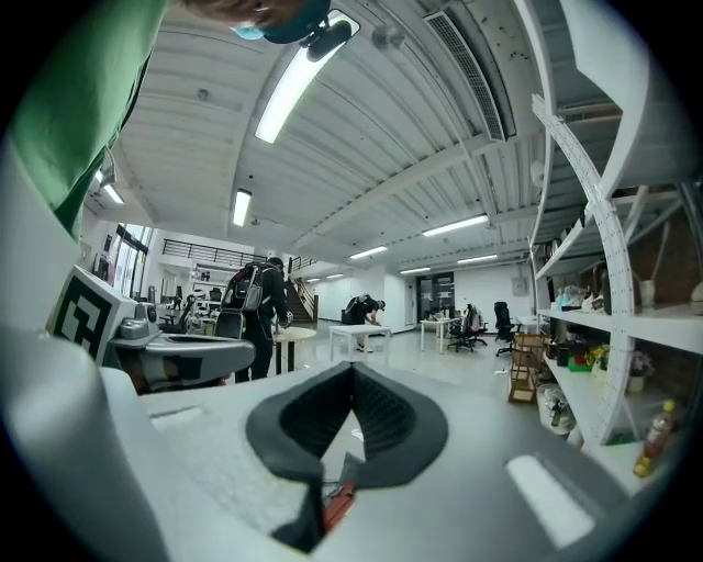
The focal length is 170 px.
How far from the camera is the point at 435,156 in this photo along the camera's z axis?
5.224 ft

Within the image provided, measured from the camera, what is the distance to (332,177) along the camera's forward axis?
2.155m

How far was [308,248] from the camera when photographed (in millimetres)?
4807

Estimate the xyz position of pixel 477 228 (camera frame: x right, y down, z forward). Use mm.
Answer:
(2940, -1227, 3319)

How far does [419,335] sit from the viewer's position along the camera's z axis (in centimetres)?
593.9

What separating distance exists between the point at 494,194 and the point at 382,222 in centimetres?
219.9

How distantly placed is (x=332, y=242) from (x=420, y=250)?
269.0cm

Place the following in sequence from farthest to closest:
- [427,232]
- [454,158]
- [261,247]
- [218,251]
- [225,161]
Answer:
[218,251]
[261,247]
[427,232]
[225,161]
[454,158]

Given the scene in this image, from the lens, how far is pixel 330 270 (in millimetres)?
5440

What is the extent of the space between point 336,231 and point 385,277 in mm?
2405

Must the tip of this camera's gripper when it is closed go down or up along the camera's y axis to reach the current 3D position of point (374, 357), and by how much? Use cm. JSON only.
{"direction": "down", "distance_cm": 160.5}

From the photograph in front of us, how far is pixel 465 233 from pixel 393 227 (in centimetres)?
185.5

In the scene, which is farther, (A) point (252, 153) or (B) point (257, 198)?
(B) point (257, 198)

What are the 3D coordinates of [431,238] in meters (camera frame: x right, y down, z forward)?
(2.013, -1.083, 4.009)

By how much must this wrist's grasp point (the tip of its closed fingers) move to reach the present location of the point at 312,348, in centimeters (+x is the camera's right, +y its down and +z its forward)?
(-95.6, 155.2, 357.9)

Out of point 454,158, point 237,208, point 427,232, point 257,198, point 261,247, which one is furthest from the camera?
point 261,247

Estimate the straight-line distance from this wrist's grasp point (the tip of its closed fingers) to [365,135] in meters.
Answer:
2.162

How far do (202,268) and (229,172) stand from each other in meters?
2.592

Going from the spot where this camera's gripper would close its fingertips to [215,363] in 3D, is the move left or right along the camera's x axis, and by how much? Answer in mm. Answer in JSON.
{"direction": "left", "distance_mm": 110}

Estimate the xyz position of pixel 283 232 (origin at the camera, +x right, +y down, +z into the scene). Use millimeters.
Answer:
(-1745, -1214, 3903)

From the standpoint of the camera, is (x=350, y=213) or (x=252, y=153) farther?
(x=350, y=213)

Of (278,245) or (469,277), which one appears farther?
(469,277)

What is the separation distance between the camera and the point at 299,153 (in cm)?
170.0

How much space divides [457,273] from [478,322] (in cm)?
247.9

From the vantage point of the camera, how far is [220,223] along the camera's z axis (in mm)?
3187

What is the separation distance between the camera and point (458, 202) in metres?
2.490

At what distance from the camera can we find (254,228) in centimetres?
364.0
